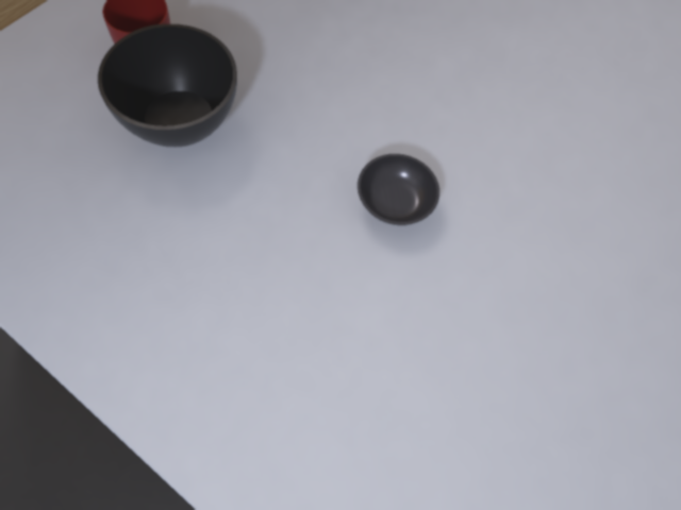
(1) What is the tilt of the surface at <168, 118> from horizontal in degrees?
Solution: 0
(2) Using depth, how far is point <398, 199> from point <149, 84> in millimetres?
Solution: 273
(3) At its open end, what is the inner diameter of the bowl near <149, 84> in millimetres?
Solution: 117
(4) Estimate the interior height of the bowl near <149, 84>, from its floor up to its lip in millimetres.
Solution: 61
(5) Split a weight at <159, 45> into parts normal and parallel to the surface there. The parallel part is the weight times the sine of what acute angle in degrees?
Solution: 76
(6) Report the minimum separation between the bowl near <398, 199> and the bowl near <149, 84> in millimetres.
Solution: 134
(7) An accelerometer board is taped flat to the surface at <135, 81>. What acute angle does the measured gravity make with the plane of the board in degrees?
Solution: 29
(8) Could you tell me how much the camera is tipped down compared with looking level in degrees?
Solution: 64
